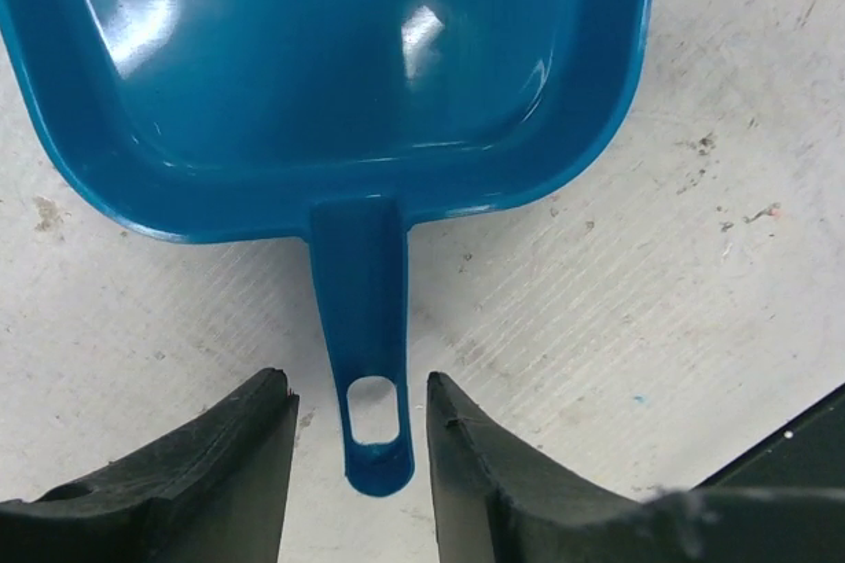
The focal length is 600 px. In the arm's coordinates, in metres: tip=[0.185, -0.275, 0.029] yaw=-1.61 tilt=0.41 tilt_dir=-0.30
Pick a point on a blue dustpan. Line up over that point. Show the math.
Blue dustpan: pixel (329, 111)
Where the gripper would land: (355, 382)
Gap right in the picture ≈ -0.003 m
Gap up in the picture ≈ 0.063 m
Picture right, in the arm's axes = (cos(yaw), sin(yaw)) = (cos(-1.61), sin(-1.61)) = (-0.039, -0.999)
Picture up, in the arm's axes = (-sin(yaw), cos(yaw)) = (0.999, -0.039)
Move = gap right · picture right + gap up · picture up = -0.003 · (-0.039, -0.999) + 0.063 · (0.999, -0.039) = (0.063, 0.001) m
Goal = tip + move = (0.185, -0.275) + (0.063, 0.001) = (0.248, -0.274) m
Length of the move = √(0.063² + 0.001²) = 0.063 m
Lined up before the move (within 0.02 m)? 0.063 ≥ 0.02, so no
